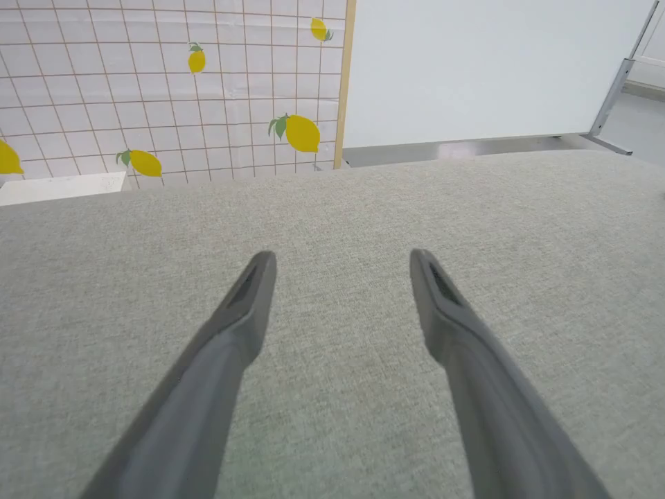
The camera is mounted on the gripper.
greater camera distance (the spot at (449, 230), the spot at (185, 71)) = The spot at (185, 71).
the spot at (111, 66) camera range = 553 millimetres.
the spot at (246, 242) camera range = 210 millimetres.
relative depth the spot at (292, 154) wrt the spot at (587, 168) = 377 millimetres.
viewer distance to the spot at (358, 466) = 122 millimetres.
